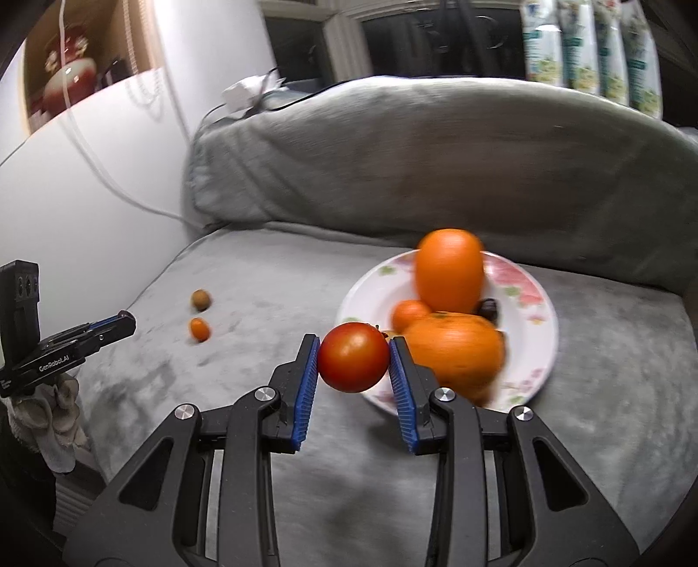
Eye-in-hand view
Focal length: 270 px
depth of the spot at pixel x=338, y=419
Use cm.
=> 18.1 cm
Range to the spot at pixel x=418, y=84 in cm?
=> 20.8 cm
please estimate depth for the spot at pixel x=120, y=302
Use cm.
=> 36.3 cm
